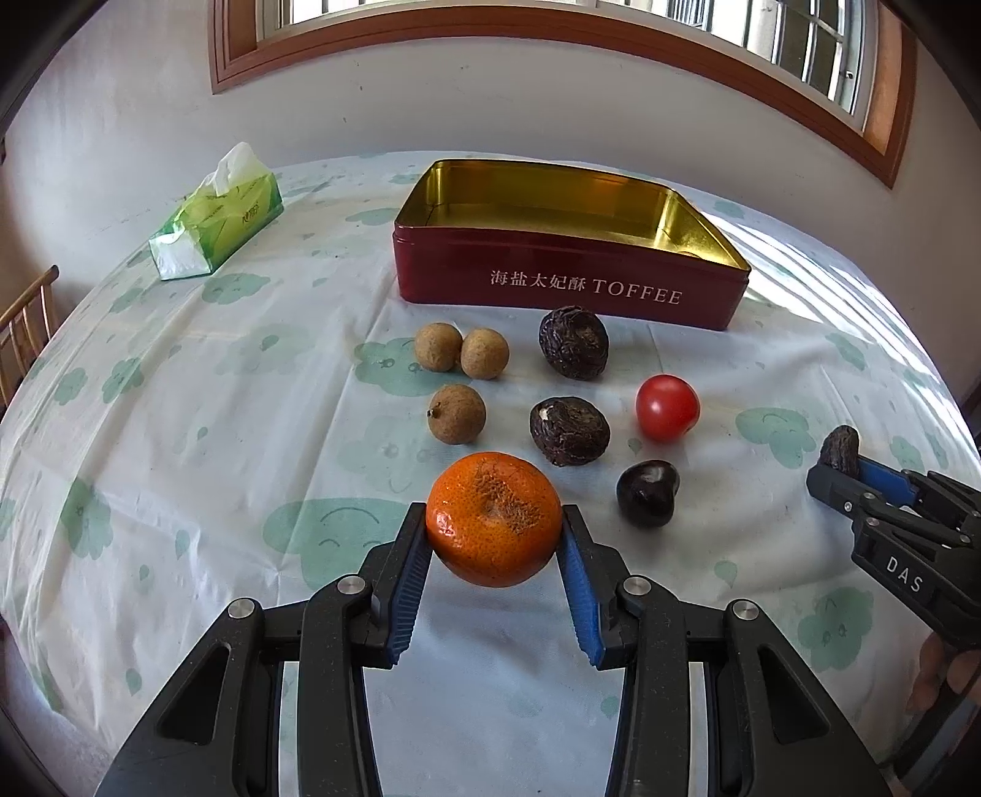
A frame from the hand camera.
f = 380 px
What is the depth value of the green tissue pack?
9.7 inches
the dark glossy fruit vs the open red toffee tin, which is further away
the open red toffee tin
How much is the width of the orange mandarin?
1.5 inches
What's the camera's distance to the red tomato?
6.0 inches
